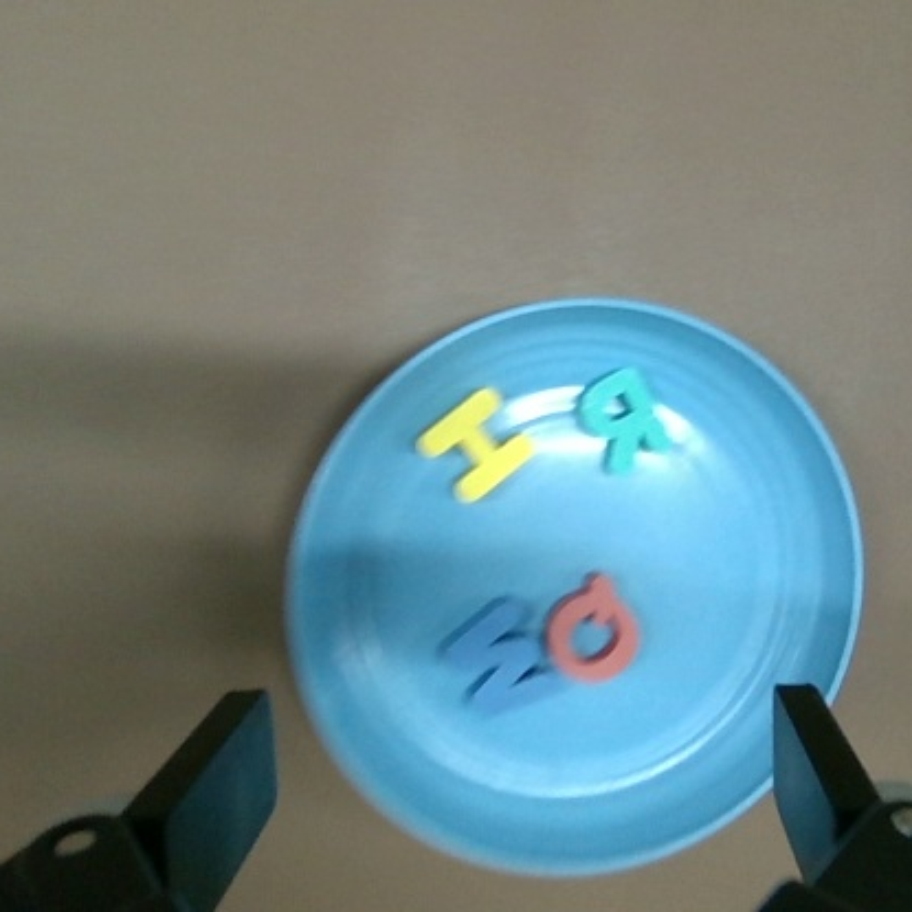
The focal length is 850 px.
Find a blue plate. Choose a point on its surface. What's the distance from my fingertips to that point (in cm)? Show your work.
Where the fingertips would meet: pixel (524, 697), depth ≈ 16.4 cm
Blue plate: pixel (539, 664), depth ≈ 30.4 cm
Ahead = object depth − fingertip depth = 30.4 − 16.4 = 14.0 cm
Right of the fingertips ≈ -0.4 cm
Down from the fingertips ≈ 3.9 cm
Straight-line distance = √(ahead² + right² + down²) = √(14.0² + (-0.4)² + 3.9²) = 14.5 cm
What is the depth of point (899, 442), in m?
0.332
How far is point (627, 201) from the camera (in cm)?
31.0
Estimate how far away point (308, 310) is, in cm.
29.2
